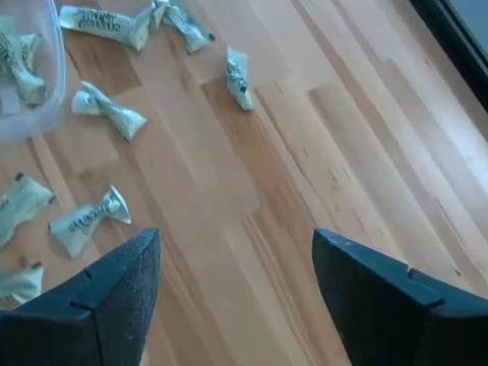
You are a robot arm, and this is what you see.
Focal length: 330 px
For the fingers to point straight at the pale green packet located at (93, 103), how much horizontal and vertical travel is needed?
10.1 cm left, 2.5 cm up
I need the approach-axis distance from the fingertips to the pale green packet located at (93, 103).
About 16.5 cm
